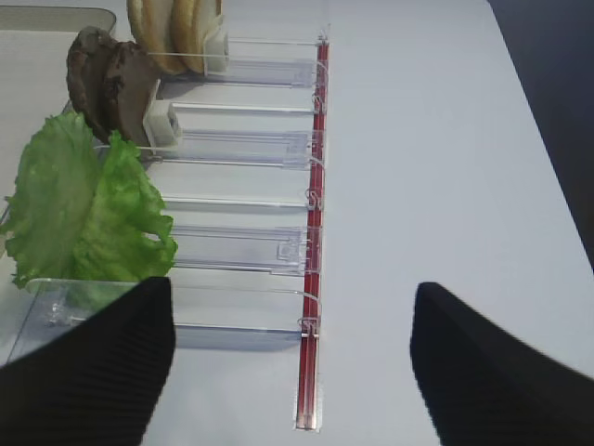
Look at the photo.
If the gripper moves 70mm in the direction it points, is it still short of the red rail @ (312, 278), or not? Yes
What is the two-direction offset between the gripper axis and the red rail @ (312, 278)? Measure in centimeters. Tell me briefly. Move 1.1cm right and 9.8cm down.
